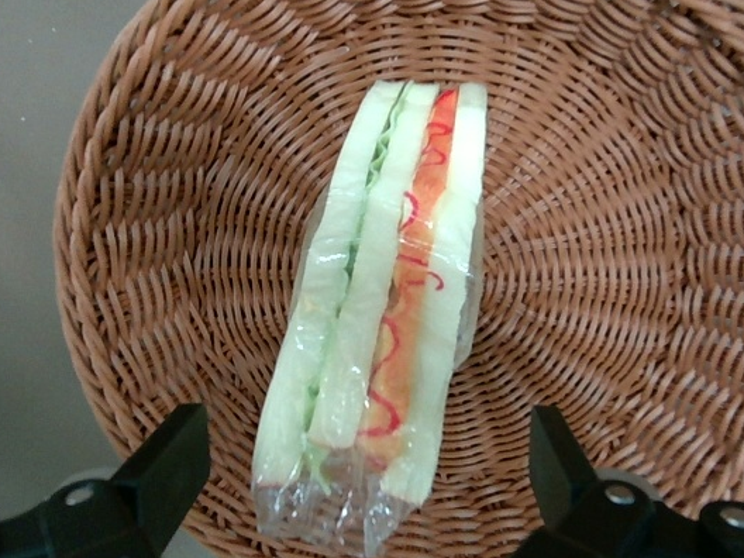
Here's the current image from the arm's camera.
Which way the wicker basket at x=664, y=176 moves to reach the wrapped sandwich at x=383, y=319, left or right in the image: left.
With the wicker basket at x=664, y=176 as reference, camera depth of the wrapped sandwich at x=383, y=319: closer.
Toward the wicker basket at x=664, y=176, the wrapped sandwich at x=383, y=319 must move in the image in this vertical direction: up.
